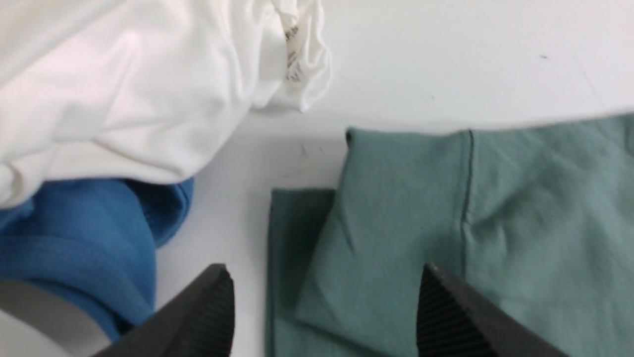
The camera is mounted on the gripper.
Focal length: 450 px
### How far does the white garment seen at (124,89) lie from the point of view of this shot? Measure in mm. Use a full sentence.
In camera coordinates, the white garment seen at (124,89) has a depth of 139 millimetres.

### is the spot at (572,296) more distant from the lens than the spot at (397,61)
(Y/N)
N

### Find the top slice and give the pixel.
I can't find the top slice in this picture.

